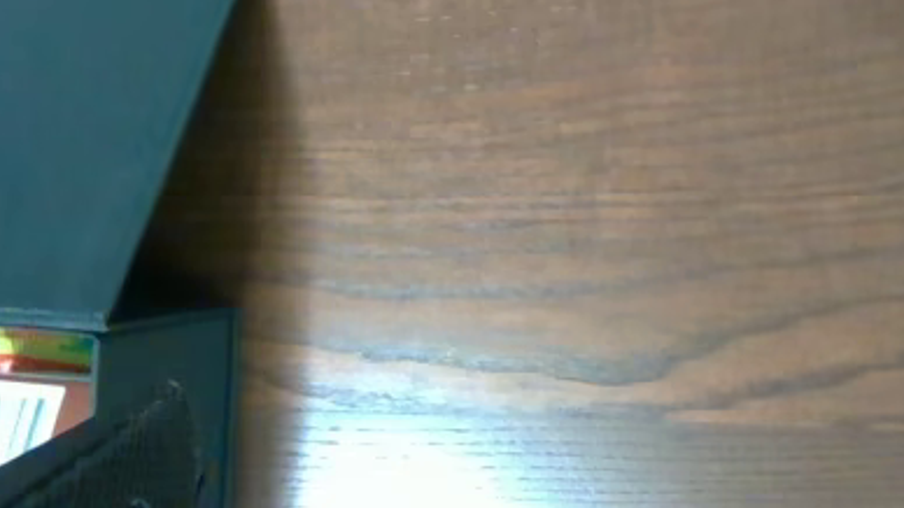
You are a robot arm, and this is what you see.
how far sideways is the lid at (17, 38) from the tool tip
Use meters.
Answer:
My estimate is 0.233 m left.
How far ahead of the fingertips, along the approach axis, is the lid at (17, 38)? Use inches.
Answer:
Estimated 9.6 in.
